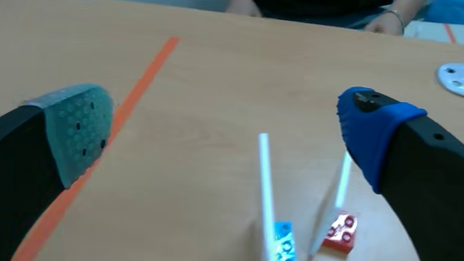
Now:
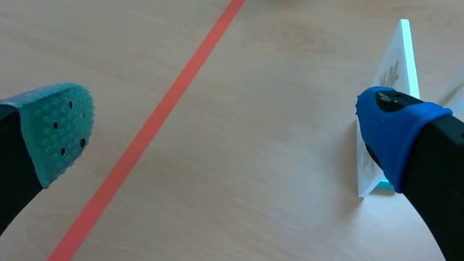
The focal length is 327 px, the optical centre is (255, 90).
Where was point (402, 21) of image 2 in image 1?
[262, 135]
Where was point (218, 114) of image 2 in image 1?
[107, 229]
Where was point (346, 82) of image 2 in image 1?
[244, 175]
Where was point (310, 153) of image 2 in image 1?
out of view
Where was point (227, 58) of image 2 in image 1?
[120, 162]
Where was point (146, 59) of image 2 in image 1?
hidden
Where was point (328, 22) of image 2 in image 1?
[225, 112]
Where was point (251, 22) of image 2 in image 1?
[148, 119]
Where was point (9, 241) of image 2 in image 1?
out of view
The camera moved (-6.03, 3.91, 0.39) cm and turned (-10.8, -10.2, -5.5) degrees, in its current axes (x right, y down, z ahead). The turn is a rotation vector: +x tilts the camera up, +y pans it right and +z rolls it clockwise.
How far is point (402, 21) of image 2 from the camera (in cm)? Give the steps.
Same point in image 1: (262, 135)
Lens distortion: small
Without the rotation = (262, 135) rotated by (10.8, 10.2, 5.5) degrees = (319, 77)
Parallax in x = 319 − 402 = -83 px
Pixels from centre = 319 − 255 = 64 px
Depth = (focal length × move right − pixels from centre × move ahead) ÷ parallax = (327 × (-6.03) − 64 × 0.39) ÷ (-83) = (-1971.81 − 24.96) ÷ (-83) = -1996.77 ÷ (-83) = 24.1 cm
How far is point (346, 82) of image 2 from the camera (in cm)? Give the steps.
Same point in image 1: (244, 175)
Lens distortion: small
Without the rotation = (244, 175) rotated by (10.8, 10.2, 5.5) degrees = (297, 113)
Parallax in x = 297 − 346 = -49 px
Pixels from centre = 297 − 255 = 42 px
Depth = (focal length × move right − pixels from centre × move ahead) ÷ parallax = (327 × (-6.03) − 42 × 0.39) ÷ (-49) = (-1971.81 − 16.38) ÷ (-49) = -1988.19 ÷ (-49) = 40.6 cm
